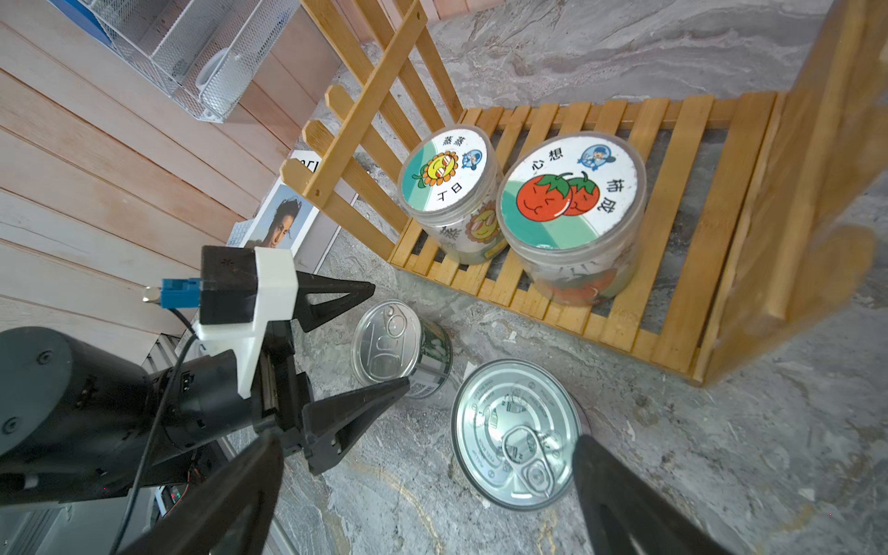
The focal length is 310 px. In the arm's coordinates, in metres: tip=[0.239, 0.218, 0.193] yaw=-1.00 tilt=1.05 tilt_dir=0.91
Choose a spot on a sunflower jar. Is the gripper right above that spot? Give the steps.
Sunflower jar: pixel (451, 174)
Spot straight below the gripper: (519, 453)
Offset right in the image ~ -0.020 m
Offset up in the image ~ 0.178 m
Image right, in the arm's axes = (cos(yaw), sin(yaw)) = (cos(-1.00), sin(-1.00)) = (0.540, -0.841)
Image up, in the arm's axes = (-sin(yaw), cos(yaw)) = (0.841, 0.540)
Move = offset right * image right + offset up * image up = -0.020 * (0.540, -0.841) + 0.178 * (0.841, 0.540) = (0.139, 0.113) m
Target = tip + move = (0.239, 0.218) + (0.139, 0.113) = (0.378, 0.331) m
Length of the move = sqrt(0.139**2 + 0.113**2) = 0.179 m
Lined up (within 0.02 m)? 0.179 >= 0.02, so no
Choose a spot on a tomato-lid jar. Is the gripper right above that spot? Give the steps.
Tomato-lid jar: pixel (571, 191)
Spot straight below the gripper: (519, 453)
Offset right in the image ~ 0.057 m
Offset up in the image ~ 0.129 m
Image right, in the arm's axes = (cos(yaw), sin(yaw)) = (cos(-1.00), sin(-1.00)) = (0.540, -0.841)
Image up, in the arm's axes = (-sin(yaw), cos(yaw)) = (0.841, 0.540)
Move = offset right * image right + offset up * image up = 0.057 * (0.540, -0.841) + 0.129 * (0.841, 0.540) = (0.139, 0.022) m
Target = tip + move = (0.239, 0.218) + (0.139, 0.022) = (0.378, 0.240) m
Length of the move = sqrt(0.139**2 + 0.022**2) = 0.141 m
Lined up (within 0.02 m)? 0.141 >= 0.02, so no
